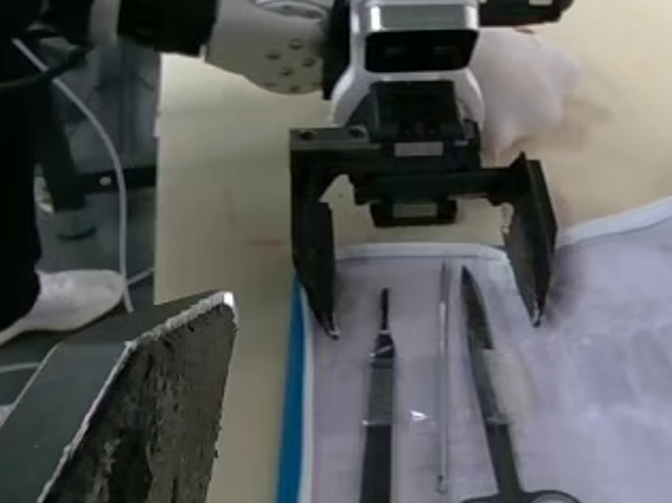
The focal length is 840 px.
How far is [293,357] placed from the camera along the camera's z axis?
308 millimetres

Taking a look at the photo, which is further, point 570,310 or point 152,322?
point 570,310

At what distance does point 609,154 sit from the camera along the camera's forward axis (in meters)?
0.404

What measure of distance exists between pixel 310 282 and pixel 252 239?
64mm

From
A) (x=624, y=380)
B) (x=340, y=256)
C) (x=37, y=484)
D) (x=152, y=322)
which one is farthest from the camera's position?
(x=340, y=256)

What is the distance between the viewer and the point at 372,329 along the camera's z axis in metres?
0.320

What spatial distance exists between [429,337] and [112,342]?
0.244 meters

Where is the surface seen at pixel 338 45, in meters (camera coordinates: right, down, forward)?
(0.001, -0.090, 0.374)

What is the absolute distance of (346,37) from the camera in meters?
0.371

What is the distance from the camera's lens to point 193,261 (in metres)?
0.353

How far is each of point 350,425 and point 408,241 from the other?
99 mm

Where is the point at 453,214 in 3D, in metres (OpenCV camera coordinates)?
(0.051, -0.016, 0.363)

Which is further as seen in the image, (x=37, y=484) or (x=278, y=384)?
(x=278, y=384)

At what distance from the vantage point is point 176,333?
0.084 m

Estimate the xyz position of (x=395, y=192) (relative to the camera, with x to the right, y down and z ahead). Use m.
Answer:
(0.024, -0.023, 0.331)

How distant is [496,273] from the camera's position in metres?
0.336

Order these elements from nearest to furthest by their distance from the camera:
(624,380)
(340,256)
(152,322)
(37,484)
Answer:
(37,484)
(152,322)
(624,380)
(340,256)

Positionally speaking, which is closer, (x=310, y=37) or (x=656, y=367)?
(x=656, y=367)

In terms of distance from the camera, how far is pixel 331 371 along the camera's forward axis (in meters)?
0.304

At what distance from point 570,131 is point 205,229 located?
18.9 cm

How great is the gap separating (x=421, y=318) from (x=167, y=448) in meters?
0.246

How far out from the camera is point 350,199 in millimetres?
382

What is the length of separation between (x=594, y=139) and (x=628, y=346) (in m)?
0.147
